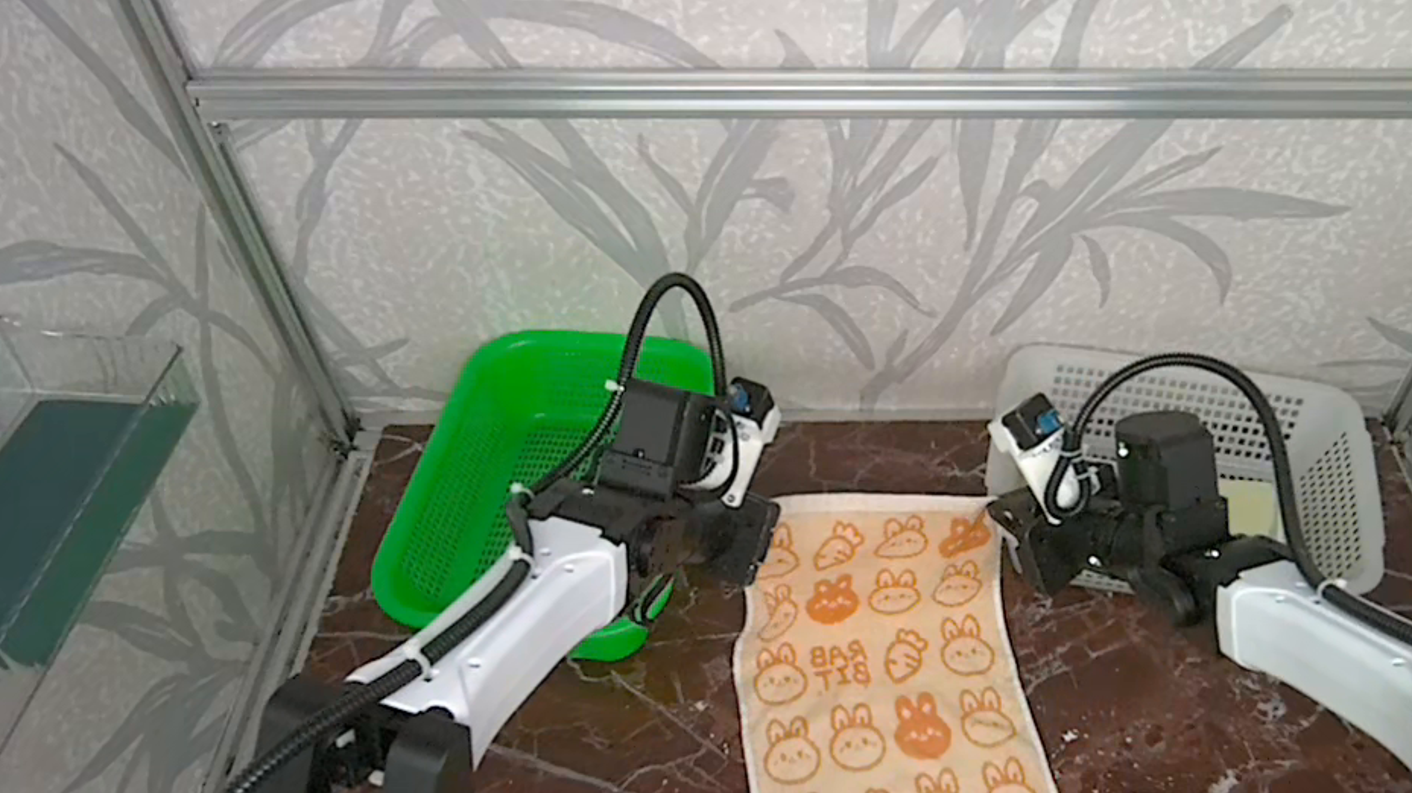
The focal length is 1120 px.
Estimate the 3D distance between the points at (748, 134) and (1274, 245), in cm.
53.8
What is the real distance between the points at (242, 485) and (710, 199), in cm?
54.0
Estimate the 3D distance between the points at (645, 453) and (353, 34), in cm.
50.9
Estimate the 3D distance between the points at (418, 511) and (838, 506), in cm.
40.6
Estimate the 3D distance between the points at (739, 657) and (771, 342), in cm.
36.0
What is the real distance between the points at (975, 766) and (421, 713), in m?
0.58
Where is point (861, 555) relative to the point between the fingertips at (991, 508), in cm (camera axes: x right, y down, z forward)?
-11.0, 4.1, 2.8
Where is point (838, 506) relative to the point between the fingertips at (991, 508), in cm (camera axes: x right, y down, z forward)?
-13.0, -0.1, -0.2
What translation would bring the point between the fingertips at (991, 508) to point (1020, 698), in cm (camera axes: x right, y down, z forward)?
3.5, 17.1, 6.1
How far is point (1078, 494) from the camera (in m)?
0.84
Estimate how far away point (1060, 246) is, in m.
1.13
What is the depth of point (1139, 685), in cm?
103.1
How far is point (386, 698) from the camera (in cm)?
50.6
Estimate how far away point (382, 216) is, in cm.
107.9
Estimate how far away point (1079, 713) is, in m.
1.01
